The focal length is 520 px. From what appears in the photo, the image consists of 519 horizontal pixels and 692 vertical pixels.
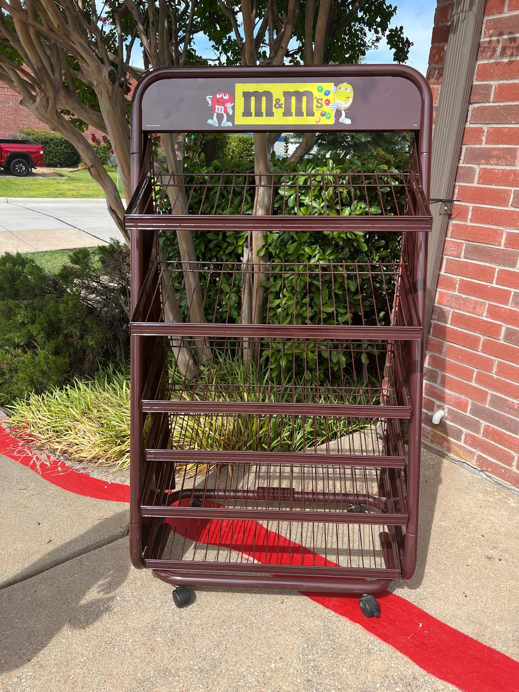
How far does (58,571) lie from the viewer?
229cm

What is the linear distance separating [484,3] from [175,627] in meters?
3.17

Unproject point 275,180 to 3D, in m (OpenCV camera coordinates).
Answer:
(0.11, -1.13, 3.54)

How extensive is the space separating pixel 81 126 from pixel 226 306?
232cm

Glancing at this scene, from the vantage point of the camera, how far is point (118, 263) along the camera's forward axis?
4336 millimetres

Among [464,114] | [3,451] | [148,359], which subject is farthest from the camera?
[3,451]

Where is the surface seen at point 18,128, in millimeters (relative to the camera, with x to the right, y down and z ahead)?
(-12134, -10939, 25953)

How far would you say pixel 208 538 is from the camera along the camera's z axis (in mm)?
2445

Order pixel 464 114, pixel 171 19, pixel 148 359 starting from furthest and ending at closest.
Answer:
pixel 171 19
pixel 464 114
pixel 148 359

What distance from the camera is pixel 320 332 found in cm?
181

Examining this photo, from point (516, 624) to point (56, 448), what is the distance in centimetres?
271

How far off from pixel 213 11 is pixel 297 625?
4.79 m

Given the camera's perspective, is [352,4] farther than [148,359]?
Yes

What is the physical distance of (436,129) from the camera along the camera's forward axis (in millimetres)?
2787

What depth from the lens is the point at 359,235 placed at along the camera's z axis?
3260 millimetres

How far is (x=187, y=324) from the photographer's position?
6.04 feet

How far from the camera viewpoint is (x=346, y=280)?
3055mm

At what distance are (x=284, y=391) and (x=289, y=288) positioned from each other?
31.4 inches

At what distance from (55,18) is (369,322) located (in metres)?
2.69

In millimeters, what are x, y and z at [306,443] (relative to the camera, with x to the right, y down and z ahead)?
(307, 636, 3352)

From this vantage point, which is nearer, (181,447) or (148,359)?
(148,359)

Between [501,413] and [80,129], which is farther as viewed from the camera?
[80,129]

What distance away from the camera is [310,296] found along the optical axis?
3428 millimetres
